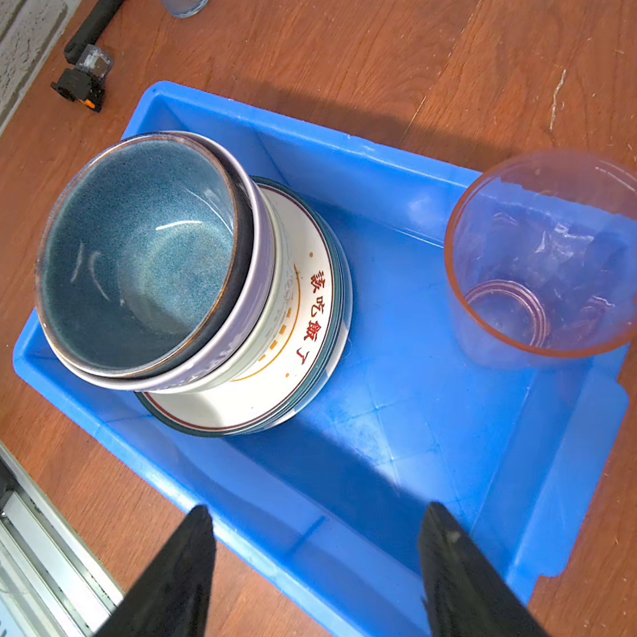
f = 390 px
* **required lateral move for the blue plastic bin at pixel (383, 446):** right
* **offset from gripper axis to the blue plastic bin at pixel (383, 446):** right by 5 cm, then down by 13 cm
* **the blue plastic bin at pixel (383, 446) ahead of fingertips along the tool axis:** 15 cm
